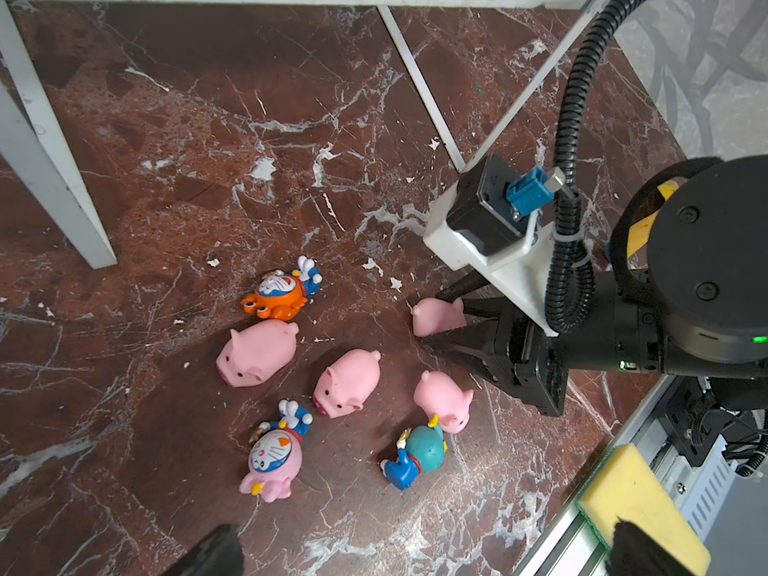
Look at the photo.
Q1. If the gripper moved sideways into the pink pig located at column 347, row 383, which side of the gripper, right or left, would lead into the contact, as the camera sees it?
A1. left

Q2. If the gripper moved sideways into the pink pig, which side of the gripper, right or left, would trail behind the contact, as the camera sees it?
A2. right

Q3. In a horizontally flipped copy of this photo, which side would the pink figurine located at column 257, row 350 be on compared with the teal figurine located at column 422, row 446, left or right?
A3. right

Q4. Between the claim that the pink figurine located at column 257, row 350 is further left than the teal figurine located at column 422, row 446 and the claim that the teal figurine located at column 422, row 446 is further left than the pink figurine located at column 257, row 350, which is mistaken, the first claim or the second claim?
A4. the second claim

